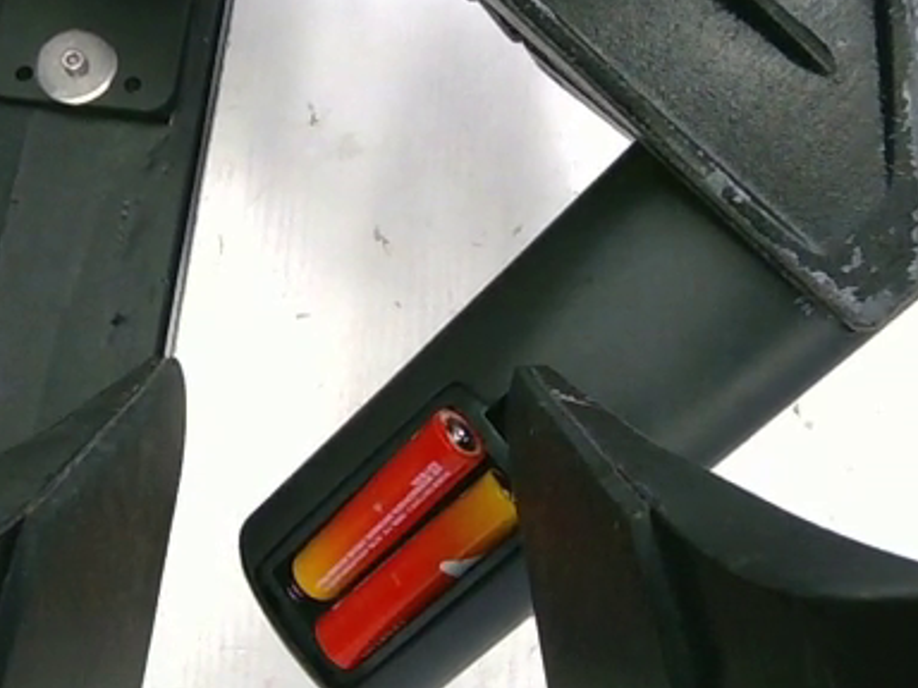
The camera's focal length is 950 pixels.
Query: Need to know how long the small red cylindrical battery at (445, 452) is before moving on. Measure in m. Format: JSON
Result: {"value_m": 0.039}
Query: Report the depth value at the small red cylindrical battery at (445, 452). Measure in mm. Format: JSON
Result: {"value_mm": 145}
